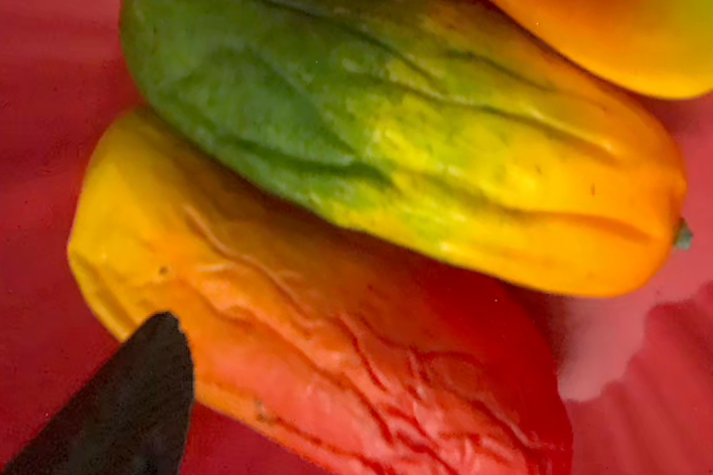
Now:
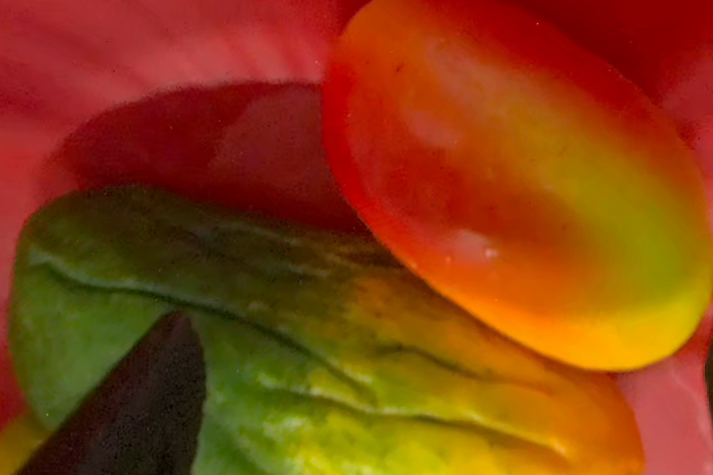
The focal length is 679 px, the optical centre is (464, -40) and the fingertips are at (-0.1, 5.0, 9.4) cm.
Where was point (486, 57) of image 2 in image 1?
out of view
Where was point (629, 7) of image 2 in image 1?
out of view
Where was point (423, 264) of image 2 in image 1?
out of view
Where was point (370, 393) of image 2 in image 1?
[441, 85]
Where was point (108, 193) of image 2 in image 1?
out of view
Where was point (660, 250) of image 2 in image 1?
out of view
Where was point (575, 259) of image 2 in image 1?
out of view
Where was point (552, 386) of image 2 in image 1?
[607, 105]
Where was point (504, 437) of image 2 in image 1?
[560, 133]
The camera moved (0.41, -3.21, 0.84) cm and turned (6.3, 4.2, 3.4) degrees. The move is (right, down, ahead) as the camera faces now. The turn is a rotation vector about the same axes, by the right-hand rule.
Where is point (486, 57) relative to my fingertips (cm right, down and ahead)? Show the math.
Match in image 1: out of view, so can't triangulate
Estimated depth ≈ 11.3 cm
Right of the camera = (x − centre x) × depth ÷ focal length = (486 − 464) × 11.3 ÷ 679 = 0.4 cm
Down from the camera = (y − centre y) × depth ÷ focal length = (57 − (-40)) × 11.3 ÷ 679 = 1.6 cm
From the fingertips = (right, down, depth) − fingertips = (0.4, 1.6, 11.3) − (-0.1, 5.0, 9.4) = (0.5, -3.4, 1.9) cm
Between the fingers? no
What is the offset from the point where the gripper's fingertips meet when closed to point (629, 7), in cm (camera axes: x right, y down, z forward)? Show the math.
Match in image 1: out of view, so can't triangulate
Estimated depth ≈ 12.0 cm
Right of the camera = (x − centre x) × depth ÷ focal length = (629 − 464) × 12.0 ÷ 679 = 2.9 cm
Down from the camera = (y − centre y) × depth ÷ focal length = (7 − (-40)) × 12.0 ÷ 679 = 0.8 cm
From the fingertips = (right, down, depth) − fingertips = (2.9, 0.8, 12.0) − (-0.1, 5.0, 9.4) = (3.0, -4.2, 2.6) cm
Between the fingers? no
